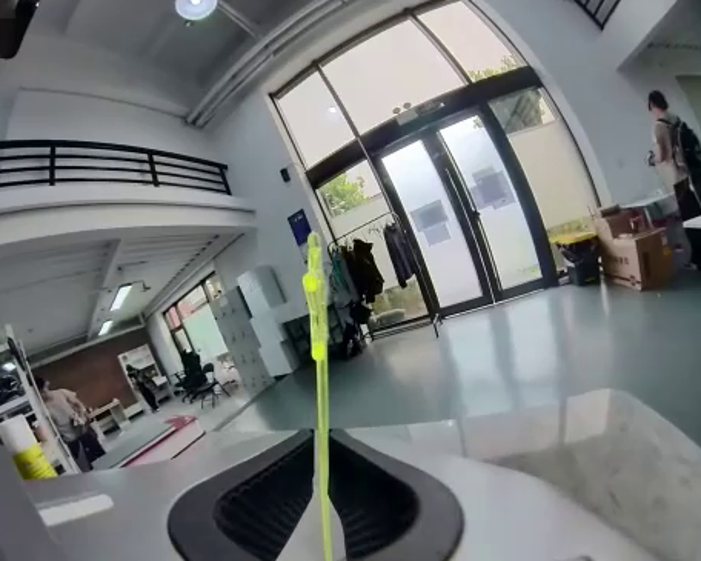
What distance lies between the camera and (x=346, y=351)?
110.64 inches

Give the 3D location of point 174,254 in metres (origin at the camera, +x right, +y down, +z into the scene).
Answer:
(-2.985, -0.541, 3.363)

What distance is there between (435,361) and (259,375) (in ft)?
9.285

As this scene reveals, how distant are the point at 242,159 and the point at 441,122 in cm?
291.3

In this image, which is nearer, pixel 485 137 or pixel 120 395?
pixel 485 137

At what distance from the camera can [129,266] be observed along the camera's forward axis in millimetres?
2770

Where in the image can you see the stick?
[318,391]

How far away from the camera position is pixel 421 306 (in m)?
3.065

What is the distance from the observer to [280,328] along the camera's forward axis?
3.155m

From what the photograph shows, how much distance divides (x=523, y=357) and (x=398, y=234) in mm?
1791

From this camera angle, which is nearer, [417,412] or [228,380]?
[417,412]

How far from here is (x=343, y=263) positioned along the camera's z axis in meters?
2.808

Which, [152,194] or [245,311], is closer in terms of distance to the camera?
[152,194]

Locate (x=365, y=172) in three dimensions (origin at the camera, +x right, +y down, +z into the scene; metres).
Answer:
(0.212, -1.452, 3.076)

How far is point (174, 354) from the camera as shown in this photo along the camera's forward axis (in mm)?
4794

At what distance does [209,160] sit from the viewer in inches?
125.27

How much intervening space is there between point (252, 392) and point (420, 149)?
4154mm

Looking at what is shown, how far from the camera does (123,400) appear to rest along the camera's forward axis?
382.6cm
